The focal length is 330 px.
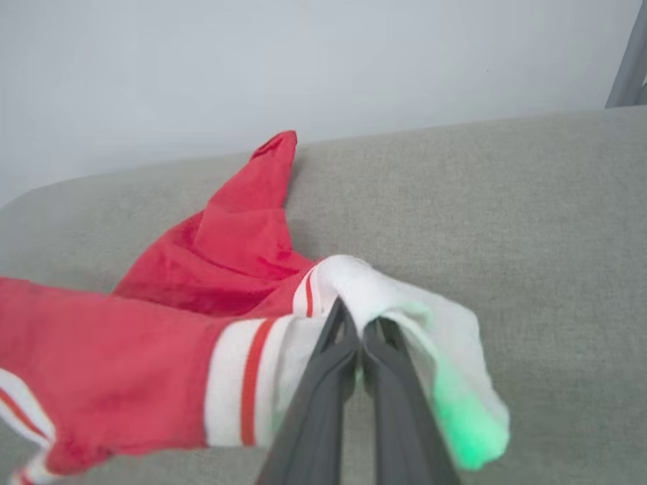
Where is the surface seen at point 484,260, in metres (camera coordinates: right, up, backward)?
(0.118, -0.013, -0.236)

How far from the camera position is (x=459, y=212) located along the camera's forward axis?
0.871 feet

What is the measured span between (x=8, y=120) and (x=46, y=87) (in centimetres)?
15.6

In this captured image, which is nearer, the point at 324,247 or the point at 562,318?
the point at 562,318

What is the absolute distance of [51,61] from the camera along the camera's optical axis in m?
0.52

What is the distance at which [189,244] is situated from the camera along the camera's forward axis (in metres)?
0.30

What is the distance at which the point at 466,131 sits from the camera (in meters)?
0.32

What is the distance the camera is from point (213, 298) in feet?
0.87

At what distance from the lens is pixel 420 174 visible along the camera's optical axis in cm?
30.4

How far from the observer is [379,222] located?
0.28 metres

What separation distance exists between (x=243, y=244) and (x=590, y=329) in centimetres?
25.6

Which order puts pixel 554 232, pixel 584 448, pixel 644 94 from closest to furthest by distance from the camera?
pixel 584 448 → pixel 554 232 → pixel 644 94

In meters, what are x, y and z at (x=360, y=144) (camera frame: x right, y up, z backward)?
(0.041, 0.106, -0.359)

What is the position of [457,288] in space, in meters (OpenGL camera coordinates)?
(0.095, -0.033, -0.230)

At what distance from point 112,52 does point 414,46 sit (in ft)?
1.40

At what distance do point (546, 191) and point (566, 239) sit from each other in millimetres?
48

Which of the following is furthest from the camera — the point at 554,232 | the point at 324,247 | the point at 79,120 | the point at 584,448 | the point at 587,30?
the point at 79,120

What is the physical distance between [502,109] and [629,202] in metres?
0.28

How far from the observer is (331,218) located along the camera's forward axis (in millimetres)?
304

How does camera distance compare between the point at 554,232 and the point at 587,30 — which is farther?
the point at 587,30

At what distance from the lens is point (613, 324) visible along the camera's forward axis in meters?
0.19

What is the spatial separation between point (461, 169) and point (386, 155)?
7.7 cm

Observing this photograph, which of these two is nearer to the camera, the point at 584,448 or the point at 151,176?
the point at 584,448
